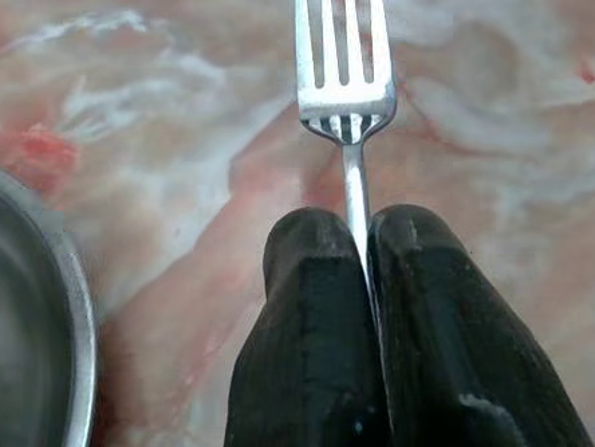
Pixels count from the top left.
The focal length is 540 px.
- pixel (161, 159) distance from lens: 9 inches
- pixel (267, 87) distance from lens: 10 inches
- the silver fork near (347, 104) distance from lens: 5 inches
